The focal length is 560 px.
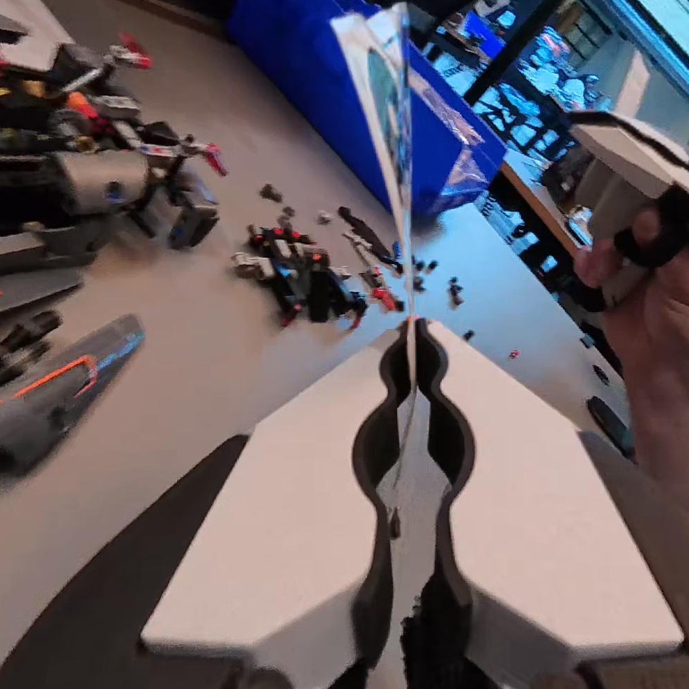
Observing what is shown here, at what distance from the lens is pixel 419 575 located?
27.9 cm

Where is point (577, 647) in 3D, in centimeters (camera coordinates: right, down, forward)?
(2.6, 3.4, 5.7)

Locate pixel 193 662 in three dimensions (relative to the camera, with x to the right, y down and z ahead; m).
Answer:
(-0.016, 0.036, 0.062)

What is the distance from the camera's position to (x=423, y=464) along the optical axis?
0.346 metres

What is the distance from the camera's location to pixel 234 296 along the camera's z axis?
0.342 m

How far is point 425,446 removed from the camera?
14.08 inches

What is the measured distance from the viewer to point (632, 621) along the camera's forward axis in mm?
59

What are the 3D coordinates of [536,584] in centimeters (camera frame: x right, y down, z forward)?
(2.4, 3.0, 6.5)

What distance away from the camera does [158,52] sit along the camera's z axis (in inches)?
19.38

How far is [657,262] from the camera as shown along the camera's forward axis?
0.335 m

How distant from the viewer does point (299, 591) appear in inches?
2.67

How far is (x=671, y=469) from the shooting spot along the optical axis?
1.234 feet
